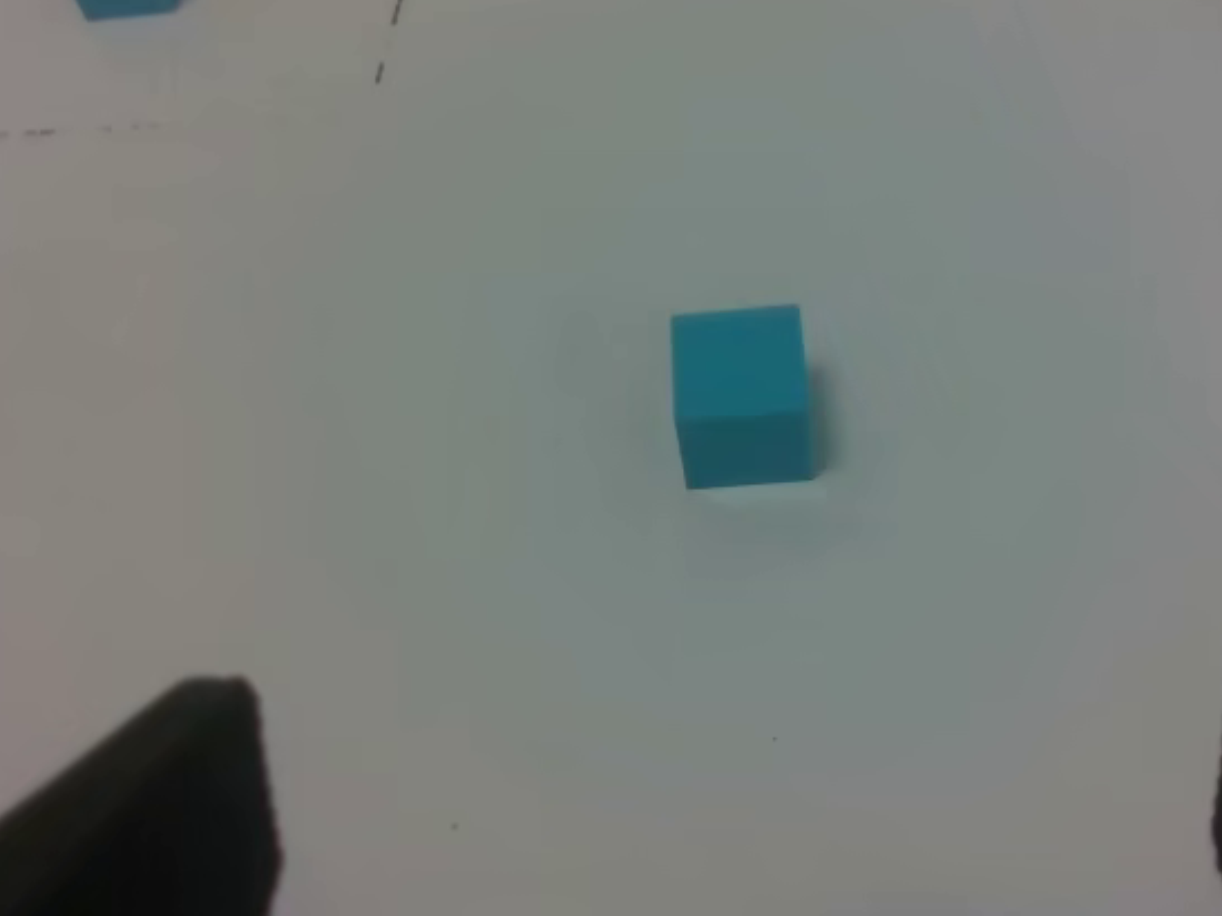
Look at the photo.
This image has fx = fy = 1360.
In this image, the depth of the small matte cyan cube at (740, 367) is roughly 41.4 centimetres.
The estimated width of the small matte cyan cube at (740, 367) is 4.0 centimetres.
